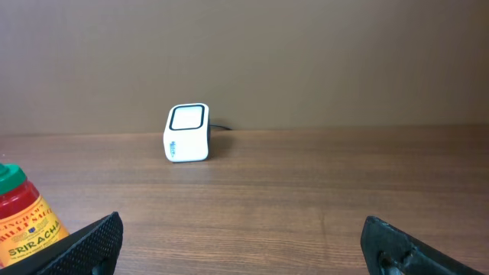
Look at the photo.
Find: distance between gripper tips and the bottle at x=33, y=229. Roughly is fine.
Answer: about 239 millimetres
